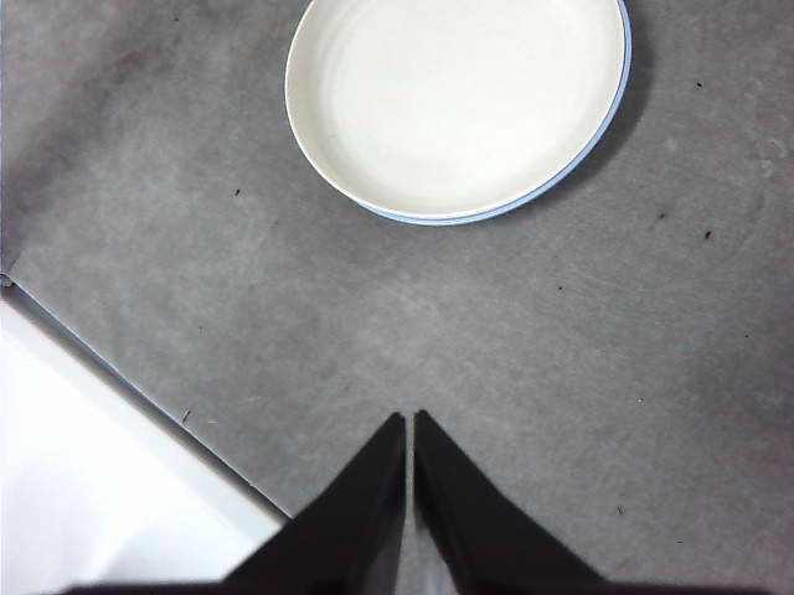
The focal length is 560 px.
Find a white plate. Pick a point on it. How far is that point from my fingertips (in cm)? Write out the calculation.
Where the fingertips would meet: at (411, 430), depth ≈ 12.3 cm
White plate: at (442, 112), depth ≈ 35.7 cm
Ahead = object depth − fingertip depth = 35.7 − 12.3 = 23.4 cm
Right of the fingertips ≈ 2.2 cm
Down from the fingertips ≈ -14.7 cm
Total distance = √(ahead² + right² + down²) = √(23.4² + 2.2² + (-14.7)²) = 27.7 cm
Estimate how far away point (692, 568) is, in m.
0.26
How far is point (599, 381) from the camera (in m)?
0.29
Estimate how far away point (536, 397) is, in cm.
30.0
